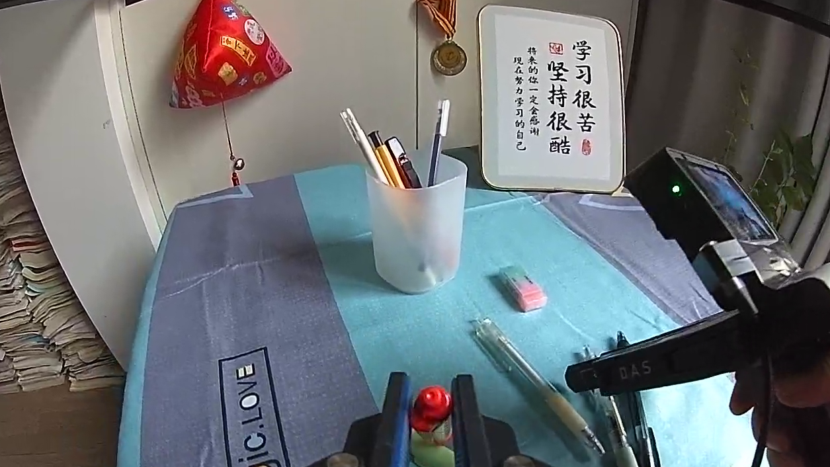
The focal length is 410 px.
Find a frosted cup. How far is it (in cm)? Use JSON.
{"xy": [418, 226], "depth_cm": 29.1}
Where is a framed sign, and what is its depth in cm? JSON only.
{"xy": [553, 106], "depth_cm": 45.2}
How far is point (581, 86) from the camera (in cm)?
44.7
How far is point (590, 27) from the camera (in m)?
0.426
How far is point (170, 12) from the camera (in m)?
0.439
